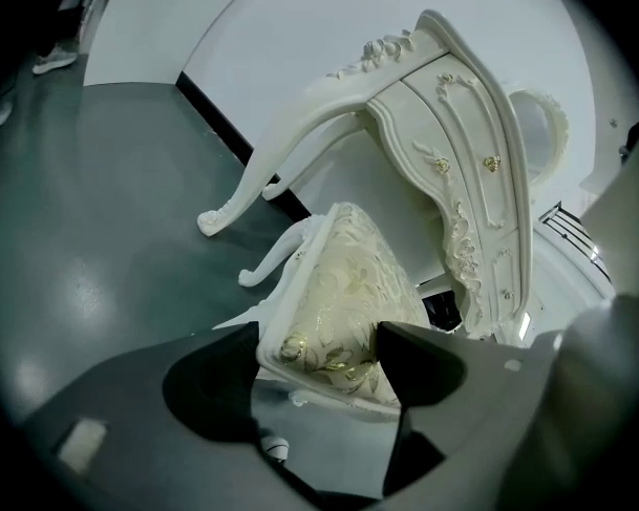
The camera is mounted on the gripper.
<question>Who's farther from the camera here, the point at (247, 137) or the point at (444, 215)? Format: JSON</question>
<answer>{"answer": "point at (247, 137)"}</answer>
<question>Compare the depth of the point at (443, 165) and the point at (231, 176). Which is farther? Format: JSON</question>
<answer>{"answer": "point at (231, 176)"}</answer>
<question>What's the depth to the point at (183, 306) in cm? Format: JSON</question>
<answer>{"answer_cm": 31.9}</answer>
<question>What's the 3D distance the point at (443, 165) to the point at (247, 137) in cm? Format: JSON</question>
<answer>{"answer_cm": 82.4}</answer>
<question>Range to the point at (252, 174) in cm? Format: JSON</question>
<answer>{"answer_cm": 30.1}</answer>
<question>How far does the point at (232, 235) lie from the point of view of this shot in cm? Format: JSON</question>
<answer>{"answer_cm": 51.7}</answer>
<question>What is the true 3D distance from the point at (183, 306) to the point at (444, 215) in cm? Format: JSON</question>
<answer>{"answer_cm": 64.0}</answer>
